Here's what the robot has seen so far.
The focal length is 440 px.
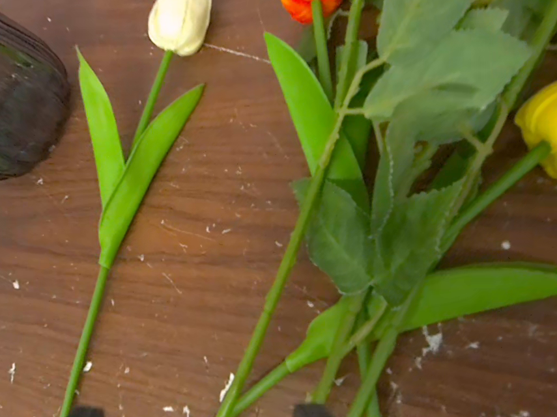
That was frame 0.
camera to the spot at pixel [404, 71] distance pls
about 17.1 centimeters
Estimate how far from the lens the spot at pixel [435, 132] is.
about 16.8 centimeters
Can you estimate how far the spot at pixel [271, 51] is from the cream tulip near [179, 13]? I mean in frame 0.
about 7.5 centimeters
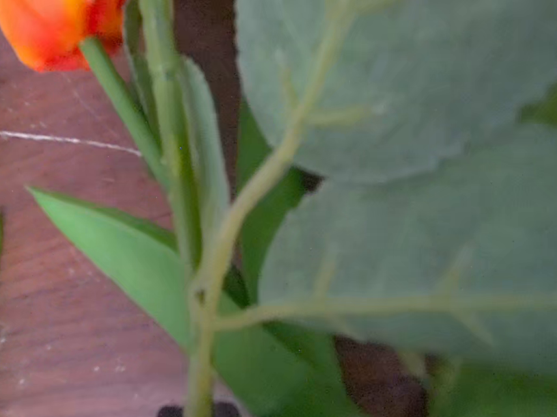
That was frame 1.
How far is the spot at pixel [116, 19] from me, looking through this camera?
about 9.8 centimeters
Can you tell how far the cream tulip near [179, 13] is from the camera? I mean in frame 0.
about 24.5 centimeters
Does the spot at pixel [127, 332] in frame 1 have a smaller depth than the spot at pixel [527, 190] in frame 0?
yes
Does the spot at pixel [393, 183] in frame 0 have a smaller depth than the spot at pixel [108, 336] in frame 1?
no
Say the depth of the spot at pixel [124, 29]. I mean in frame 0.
about 29.6 centimeters
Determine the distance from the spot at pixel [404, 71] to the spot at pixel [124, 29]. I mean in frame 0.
about 21.2 centimeters
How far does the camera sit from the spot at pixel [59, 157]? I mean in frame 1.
about 13.2 centimeters
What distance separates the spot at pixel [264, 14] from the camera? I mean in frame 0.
about 26.2 centimeters
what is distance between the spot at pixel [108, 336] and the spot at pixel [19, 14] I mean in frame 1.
about 9.0 centimeters
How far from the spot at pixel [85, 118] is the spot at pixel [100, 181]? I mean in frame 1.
about 2.0 centimeters
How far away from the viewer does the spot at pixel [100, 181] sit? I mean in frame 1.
about 13.2 centimeters
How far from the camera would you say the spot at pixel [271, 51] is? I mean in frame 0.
about 20.8 centimeters
